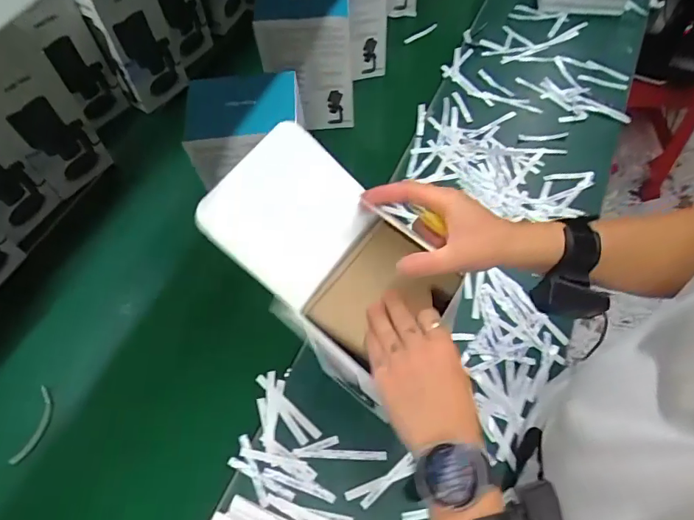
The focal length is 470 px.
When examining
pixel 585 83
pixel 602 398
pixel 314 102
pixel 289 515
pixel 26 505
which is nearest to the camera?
pixel 602 398

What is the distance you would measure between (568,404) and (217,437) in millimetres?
507

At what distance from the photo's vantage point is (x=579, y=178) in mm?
809

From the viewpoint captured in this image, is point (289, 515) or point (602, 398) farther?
point (289, 515)

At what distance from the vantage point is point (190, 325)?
2.212 feet

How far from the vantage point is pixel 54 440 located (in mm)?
654

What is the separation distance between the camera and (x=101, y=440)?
672 millimetres

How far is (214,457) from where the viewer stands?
0.715m

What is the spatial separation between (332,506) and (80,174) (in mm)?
690

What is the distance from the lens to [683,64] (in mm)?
1190

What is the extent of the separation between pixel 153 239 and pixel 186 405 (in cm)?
28.9

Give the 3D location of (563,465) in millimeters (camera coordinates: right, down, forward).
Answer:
(181, 171, 391)

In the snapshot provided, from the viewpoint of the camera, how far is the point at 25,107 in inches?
28.12

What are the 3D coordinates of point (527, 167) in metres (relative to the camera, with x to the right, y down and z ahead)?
(0.315, -0.162, 0.823)

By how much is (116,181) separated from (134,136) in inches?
3.58

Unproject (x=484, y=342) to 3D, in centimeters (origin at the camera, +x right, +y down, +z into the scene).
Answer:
(19.7, 11.7, 67.3)

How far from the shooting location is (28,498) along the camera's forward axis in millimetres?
638

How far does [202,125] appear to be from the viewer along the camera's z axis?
26.86 inches

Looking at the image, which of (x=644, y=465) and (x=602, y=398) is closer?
(x=644, y=465)

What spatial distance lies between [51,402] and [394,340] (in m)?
0.528

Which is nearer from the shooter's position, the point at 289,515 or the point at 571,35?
the point at 289,515

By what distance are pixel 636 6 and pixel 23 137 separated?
1215mm

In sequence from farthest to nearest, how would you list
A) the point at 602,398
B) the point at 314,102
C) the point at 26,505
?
1. the point at 314,102
2. the point at 26,505
3. the point at 602,398
